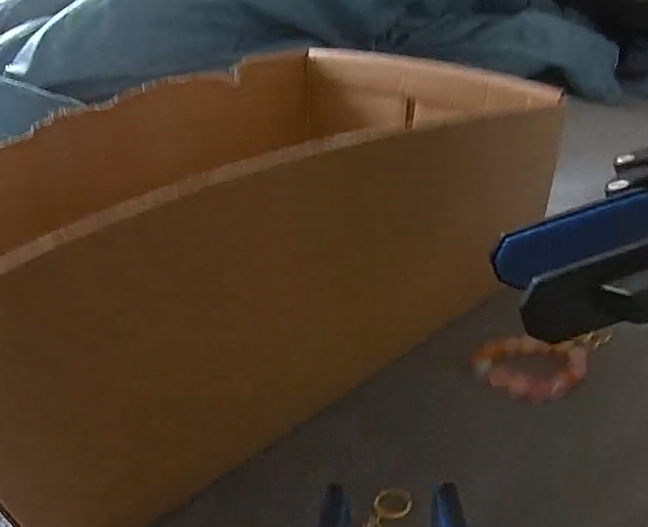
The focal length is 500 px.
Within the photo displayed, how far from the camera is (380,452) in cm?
17.8

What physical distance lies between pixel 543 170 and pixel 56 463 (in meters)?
0.251

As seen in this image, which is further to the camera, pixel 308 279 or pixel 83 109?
pixel 83 109

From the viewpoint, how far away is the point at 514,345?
0.224 metres

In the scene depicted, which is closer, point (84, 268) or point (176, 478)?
point (84, 268)

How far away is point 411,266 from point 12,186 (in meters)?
0.242

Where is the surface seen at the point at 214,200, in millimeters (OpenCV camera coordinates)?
(-28, -17, 126)

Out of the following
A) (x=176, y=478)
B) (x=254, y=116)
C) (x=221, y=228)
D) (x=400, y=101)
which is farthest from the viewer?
(x=254, y=116)

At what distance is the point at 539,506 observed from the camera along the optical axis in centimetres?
15.2

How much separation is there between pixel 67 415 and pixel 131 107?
0.244 meters

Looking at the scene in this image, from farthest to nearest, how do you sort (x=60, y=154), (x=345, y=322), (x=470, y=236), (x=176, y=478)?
1. (x=60, y=154)
2. (x=470, y=236)
3. (x=345, y=322)
4. (x=176, y=478)

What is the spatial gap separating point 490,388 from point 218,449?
0.385ft

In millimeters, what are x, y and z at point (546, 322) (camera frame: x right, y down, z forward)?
(53, 13, 111)

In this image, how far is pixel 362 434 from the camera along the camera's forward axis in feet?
0.610

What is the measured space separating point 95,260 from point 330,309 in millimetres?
87

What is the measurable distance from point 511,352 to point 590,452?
0.063 metres

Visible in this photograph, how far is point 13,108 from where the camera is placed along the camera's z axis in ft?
1.504

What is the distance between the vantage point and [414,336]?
224mm

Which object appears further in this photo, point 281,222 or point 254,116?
point 254,116

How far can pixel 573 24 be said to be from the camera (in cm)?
78.5

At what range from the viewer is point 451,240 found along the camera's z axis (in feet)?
0.692

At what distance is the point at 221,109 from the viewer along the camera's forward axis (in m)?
0.350

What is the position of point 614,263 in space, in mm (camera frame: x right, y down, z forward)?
(66, -3, 102)
